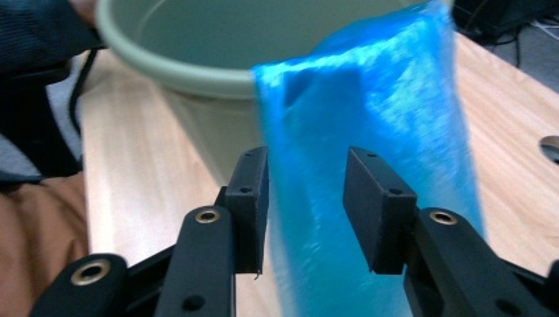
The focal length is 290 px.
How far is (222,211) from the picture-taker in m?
0.069

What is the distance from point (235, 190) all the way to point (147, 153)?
1.066 feet

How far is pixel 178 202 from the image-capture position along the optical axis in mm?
314

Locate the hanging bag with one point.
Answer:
(375, 99)

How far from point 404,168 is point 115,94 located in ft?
1.430

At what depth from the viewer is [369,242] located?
8.0 centimetres

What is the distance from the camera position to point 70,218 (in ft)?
1.096

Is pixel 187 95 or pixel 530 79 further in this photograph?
pixel 530 79

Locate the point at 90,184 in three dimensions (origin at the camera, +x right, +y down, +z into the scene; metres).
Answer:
(-0.221, 0.031, 0.334)

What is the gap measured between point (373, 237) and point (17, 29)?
449mm

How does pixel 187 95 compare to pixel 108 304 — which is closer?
pixel 108 304

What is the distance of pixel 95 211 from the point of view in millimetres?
312

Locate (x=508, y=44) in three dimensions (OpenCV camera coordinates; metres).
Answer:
(1.178, -0.584, 1.461)

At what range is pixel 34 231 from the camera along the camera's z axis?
307 millimetres

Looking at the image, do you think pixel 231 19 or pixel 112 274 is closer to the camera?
pixel 112 274

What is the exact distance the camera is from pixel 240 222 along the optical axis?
0.073 meters

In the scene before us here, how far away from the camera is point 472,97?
39.0 cm

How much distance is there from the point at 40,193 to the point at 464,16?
1.764 m
